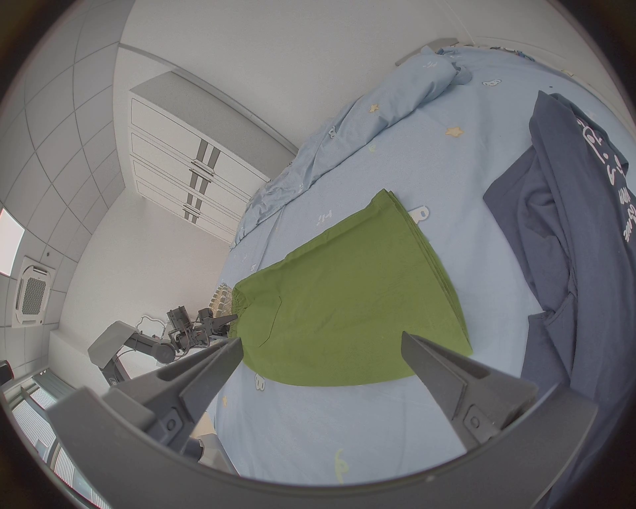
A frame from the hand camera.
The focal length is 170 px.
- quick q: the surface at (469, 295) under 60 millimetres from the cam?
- no
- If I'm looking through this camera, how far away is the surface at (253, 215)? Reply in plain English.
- In this image, the depth of the surface at (253, 215) is roughly 955 millimetres.
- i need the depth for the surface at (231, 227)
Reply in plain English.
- Looking through the camera, the surface at (231, 227) is about 2079 millimetres away.
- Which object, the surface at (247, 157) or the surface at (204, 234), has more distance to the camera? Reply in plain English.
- Of the two, the surface at (247, 157) and the surface at (204, 234), the farther is the surface at (204, 234).
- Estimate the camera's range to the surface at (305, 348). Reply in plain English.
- The camera sees the surface at (305, 348) at a depth of 232 millimetres.
